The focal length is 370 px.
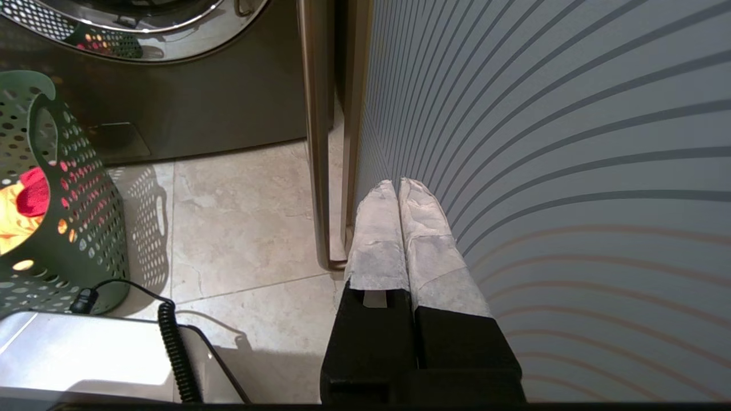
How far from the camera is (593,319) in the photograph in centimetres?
18.2

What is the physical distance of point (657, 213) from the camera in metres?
0.140

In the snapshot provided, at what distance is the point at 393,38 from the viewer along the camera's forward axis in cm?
31.4

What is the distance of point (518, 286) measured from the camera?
0.747ft

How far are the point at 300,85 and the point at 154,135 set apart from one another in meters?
0.349

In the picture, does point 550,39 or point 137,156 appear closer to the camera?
point 550,39

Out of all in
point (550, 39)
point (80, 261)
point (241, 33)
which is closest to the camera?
point (550, 39)

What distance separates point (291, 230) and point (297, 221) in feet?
0.084

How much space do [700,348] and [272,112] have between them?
0.847 m

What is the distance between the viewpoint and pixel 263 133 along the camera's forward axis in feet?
2.974

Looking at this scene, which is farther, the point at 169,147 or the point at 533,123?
the point at 169,147

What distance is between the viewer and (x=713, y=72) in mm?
111

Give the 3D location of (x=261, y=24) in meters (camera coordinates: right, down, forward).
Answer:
(-0.198, -0.339, 0.690)

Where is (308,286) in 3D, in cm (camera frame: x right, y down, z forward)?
(-12.2, 17.0, 77.2)

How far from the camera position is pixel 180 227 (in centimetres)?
82.6

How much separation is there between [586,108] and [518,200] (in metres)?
0.068

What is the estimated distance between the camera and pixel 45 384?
0.427 meters

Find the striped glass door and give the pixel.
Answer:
(542, 142)
